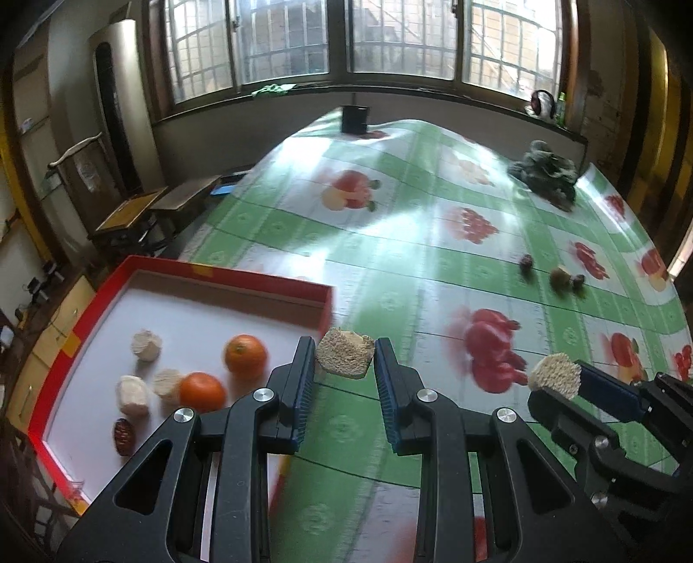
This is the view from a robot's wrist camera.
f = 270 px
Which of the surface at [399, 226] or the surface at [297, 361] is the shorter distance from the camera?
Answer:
The surface at [297, 361]
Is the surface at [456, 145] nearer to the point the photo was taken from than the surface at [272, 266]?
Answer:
No
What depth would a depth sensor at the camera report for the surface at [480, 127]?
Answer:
102.0 cm
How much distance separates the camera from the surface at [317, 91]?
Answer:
110.0 cm
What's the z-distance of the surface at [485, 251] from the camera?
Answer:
29.6 cm
